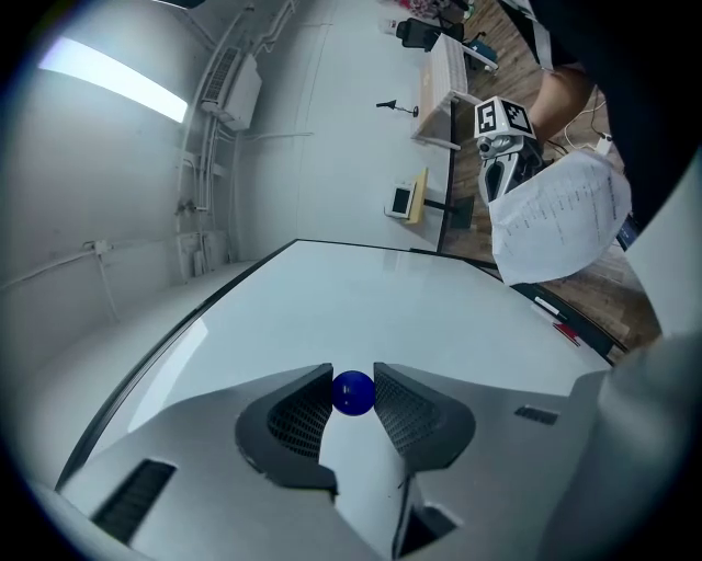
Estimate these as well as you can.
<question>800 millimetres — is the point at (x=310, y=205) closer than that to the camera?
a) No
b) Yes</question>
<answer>a</answer>
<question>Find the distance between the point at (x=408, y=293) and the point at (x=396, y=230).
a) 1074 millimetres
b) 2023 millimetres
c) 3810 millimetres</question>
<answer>b</answer>
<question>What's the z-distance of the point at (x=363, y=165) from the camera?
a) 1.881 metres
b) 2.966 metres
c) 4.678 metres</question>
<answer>a</answer>
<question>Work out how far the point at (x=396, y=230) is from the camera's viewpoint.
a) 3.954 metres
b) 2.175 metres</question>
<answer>b</answer>
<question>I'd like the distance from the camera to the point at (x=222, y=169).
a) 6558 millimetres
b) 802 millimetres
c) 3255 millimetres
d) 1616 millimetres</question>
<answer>d</answer>
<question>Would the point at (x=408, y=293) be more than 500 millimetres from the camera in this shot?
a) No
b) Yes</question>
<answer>a</answer>
